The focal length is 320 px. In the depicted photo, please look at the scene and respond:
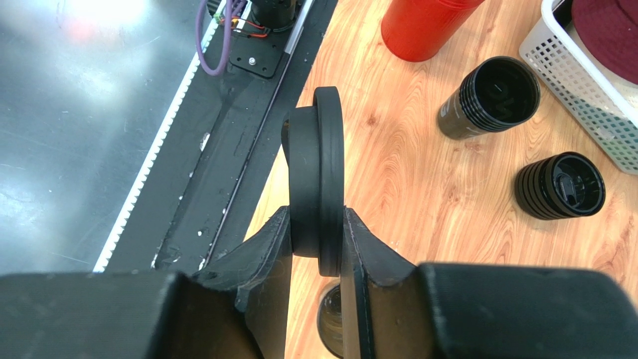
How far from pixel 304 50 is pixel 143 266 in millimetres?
394

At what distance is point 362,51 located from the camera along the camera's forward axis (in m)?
0.514

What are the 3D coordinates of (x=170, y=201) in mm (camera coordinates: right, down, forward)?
(-200, 32, 442)

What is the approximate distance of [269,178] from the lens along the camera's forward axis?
0.467 meters

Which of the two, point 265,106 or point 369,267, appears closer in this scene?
point 369,267

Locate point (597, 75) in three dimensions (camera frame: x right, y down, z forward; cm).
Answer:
(38.0, -13.9, 42.9)

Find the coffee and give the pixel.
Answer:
(330, 321)

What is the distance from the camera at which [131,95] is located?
45.9cm

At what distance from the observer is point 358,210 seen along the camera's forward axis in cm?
47.4

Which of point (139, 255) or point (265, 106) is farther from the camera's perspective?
point (265, 106)

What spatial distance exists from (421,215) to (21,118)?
0.583 m

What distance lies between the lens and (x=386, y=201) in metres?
0.481

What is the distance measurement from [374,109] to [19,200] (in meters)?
0.510

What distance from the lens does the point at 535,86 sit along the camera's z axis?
1.295ft

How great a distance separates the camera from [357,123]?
1.623 feet

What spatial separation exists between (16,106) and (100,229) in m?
0.207

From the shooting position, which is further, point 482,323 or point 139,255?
point 139,255

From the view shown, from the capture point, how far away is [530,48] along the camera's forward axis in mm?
505
